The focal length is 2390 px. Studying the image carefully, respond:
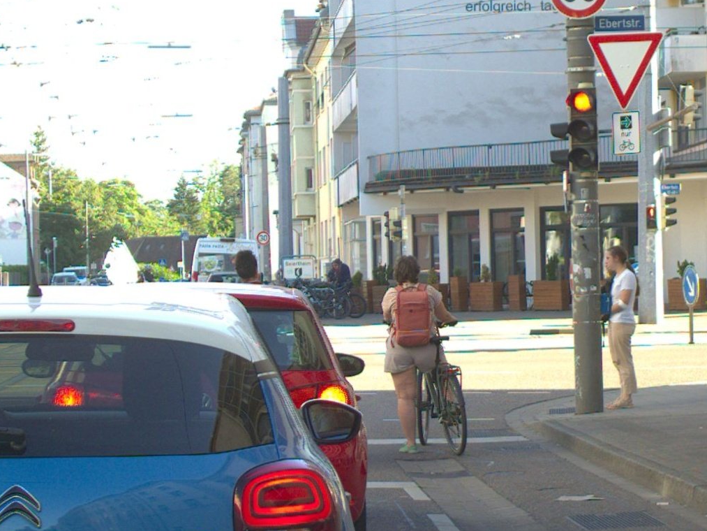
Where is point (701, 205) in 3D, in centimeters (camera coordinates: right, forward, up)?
(983, 6746, 167)

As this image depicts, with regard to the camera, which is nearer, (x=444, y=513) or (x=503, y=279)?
(x=444, y=513)

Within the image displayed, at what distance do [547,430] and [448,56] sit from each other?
51.8m

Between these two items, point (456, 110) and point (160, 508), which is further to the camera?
point (456, 110)

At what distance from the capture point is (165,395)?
5.77 metres

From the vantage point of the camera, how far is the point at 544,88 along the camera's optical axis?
243 feet

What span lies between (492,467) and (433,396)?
1351 millimetres

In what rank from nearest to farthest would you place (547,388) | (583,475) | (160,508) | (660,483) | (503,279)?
(160,508), (660,483), (583,475), (547,388), (503,279)

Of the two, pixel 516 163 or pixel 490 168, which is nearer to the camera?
pixel 490 168

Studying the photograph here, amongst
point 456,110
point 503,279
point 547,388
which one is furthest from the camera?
point 456,110

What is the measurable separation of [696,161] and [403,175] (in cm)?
901

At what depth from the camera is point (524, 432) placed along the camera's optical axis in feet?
73.7

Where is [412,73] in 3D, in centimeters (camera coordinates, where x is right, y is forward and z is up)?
(181, 7417, 590)

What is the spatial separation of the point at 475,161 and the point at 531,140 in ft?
6.09

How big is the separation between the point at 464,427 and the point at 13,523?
49.0 ft

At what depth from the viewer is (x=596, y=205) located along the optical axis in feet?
229

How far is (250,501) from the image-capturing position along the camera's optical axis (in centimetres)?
575

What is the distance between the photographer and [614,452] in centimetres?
1874

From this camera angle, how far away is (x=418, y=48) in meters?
74.1

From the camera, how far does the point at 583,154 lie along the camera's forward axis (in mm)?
74281

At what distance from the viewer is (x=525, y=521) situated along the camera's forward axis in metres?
15.1

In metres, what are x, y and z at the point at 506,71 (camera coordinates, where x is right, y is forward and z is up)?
(4.73, 74.12, 5.95)

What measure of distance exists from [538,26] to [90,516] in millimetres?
69334
